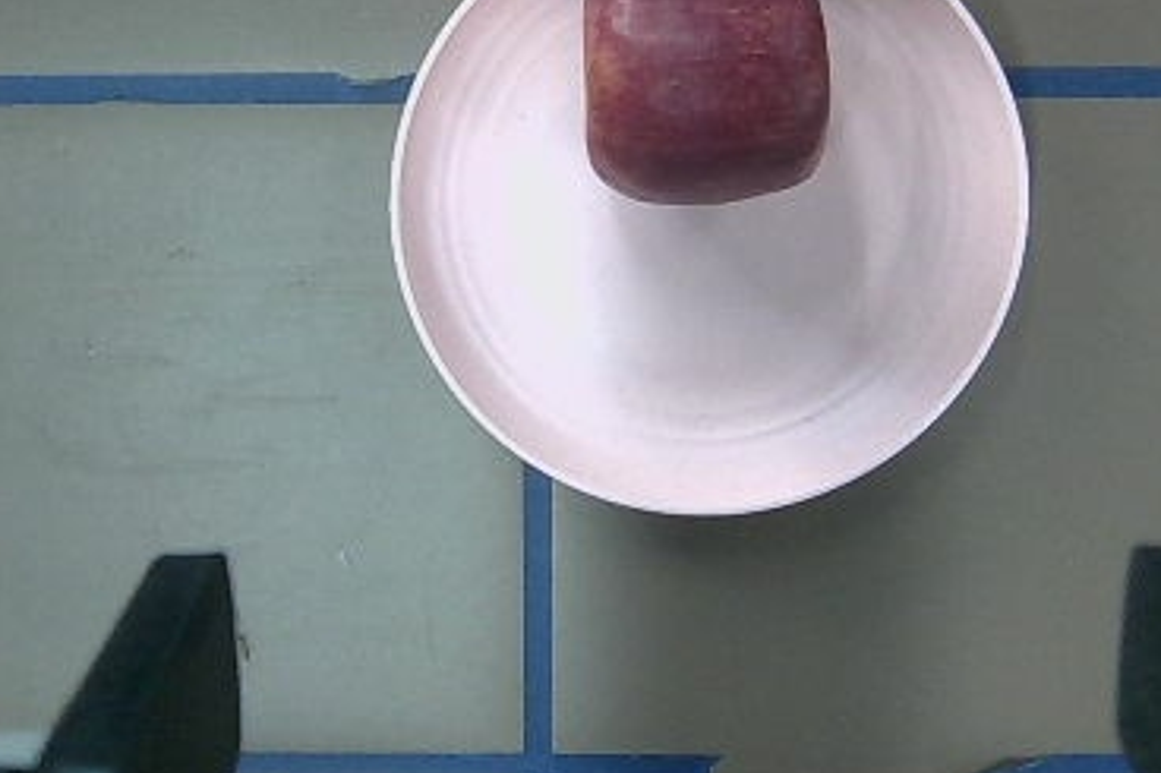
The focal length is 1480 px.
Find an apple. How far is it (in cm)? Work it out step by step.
Position in the image: (701, 74)
Edge pixels: (585, 75), (828, 75)
Size in the image = 828 − 585 = 243 px
Physical size ≈ 6.6 cm
Depth = focal length × physical size / size in the image = 1480 × 6.6 / 243 = 40.2 cm
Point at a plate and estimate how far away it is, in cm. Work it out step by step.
Position in the image: (701, 380)
Edge pixels: (392, 200), (1030, 200)
Size in the image = 1030 − 392 = 638 px
Physical size ≈ 19.6 cm
Depth = focal length × physical size / size in the image = 1480 × 19.6 / 638 = 45.5 cm
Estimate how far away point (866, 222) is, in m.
0.478
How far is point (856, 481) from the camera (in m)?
0.497
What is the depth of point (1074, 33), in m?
0.471
